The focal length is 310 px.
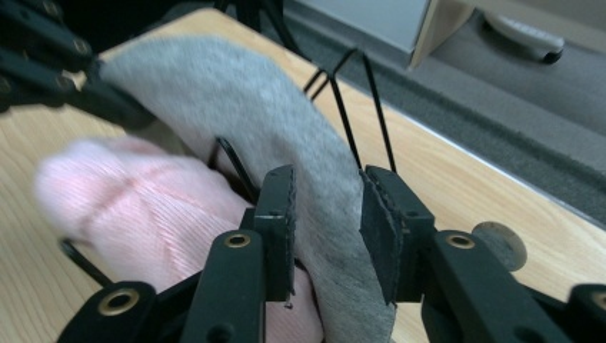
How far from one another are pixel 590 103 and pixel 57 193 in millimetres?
1730

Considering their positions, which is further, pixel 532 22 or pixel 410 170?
pixel 532 22

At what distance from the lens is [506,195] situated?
1.047 feet

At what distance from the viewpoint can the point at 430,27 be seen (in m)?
1.258

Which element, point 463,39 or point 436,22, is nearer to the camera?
point 436,22

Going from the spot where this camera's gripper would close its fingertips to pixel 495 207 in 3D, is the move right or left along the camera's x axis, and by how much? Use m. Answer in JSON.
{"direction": "right", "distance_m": 0.185}

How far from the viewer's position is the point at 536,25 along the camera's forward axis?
1005 mm

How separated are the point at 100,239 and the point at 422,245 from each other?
0.084 m

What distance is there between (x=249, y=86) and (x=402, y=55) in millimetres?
1408

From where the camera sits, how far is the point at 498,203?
1.027 ft

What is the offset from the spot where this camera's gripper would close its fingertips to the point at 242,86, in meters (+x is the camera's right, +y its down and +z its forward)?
(-0.034, -0.041, 0.015)

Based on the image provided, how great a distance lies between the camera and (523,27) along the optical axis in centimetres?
138.0

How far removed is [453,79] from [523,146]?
40.9 cm

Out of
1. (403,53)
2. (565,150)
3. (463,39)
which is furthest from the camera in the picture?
(463,39)

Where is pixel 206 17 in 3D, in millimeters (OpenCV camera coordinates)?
(-159, -255, 514)

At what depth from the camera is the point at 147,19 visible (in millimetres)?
1436

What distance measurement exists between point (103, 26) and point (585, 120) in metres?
1.990

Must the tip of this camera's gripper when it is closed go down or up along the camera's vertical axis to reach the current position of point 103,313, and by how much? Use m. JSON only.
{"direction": "down", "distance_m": 0.017}

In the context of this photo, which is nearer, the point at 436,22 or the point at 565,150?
the point at 565,150

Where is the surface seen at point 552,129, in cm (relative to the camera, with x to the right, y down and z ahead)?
(95.3, -16.0, 117.4)

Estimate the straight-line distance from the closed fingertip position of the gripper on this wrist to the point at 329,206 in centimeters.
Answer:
0.8

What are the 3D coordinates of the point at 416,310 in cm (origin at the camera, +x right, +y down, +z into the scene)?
(9.4, 11.5, 25.4)

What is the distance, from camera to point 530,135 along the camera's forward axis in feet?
3.800

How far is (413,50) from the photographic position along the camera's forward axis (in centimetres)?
133.0

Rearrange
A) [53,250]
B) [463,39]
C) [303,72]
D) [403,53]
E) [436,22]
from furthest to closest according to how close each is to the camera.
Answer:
[463,39] → [403,53] → [436,22] → [303,72] → [53,250]

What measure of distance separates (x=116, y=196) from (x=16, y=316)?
0.262 metres

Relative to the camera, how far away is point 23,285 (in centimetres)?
26.3
